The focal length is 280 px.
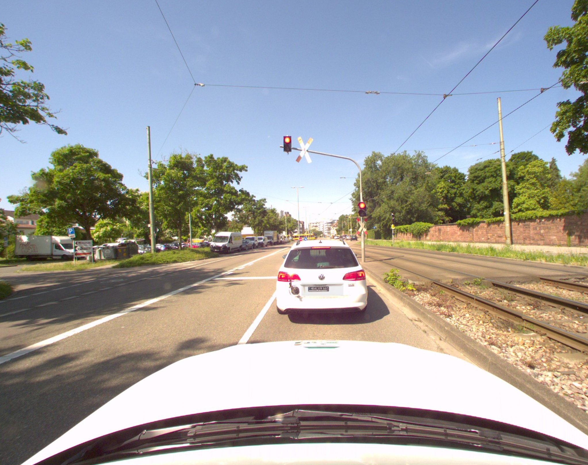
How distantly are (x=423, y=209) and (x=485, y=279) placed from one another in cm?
4548

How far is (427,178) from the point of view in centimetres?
5077

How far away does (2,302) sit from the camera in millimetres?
9142

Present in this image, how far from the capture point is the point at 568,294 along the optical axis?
5.91 m

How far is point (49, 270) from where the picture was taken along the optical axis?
66.7 ft

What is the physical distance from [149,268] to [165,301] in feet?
38.8

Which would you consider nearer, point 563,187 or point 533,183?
point 563,187

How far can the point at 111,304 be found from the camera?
7.04 metres

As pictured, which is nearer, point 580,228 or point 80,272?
point 580,228

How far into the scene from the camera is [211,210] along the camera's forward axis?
34.4m

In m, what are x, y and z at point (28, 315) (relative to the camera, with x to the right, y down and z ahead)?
(-5.86, 1.83, 6.60)

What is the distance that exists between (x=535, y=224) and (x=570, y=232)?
8.64 ft

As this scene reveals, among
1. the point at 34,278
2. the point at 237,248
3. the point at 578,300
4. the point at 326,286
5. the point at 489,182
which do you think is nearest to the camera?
the point at 326,286

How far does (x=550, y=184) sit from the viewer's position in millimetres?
64663

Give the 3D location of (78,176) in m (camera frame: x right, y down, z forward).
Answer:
(-16.16, -4.16, 22.29)

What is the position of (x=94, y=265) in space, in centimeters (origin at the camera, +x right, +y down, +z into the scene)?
(-1450, 242, 2146)

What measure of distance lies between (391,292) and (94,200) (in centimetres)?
2806

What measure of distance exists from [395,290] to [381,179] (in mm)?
50269

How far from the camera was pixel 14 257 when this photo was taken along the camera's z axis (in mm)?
41612

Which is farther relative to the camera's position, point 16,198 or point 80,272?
point 16,198

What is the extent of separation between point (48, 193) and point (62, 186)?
2.05 m

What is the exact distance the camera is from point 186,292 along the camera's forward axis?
8.24 meters

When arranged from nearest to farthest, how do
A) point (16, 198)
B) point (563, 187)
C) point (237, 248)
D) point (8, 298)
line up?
point (8, 298), point (16, 198), point (237, 248), point (563, 187)
